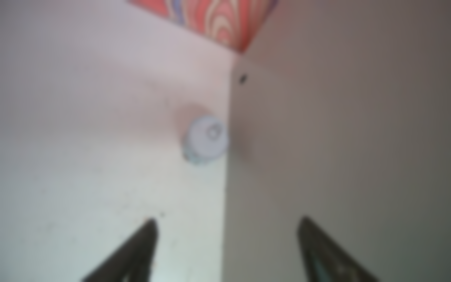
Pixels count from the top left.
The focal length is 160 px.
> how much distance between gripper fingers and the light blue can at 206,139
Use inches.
7.3 inches
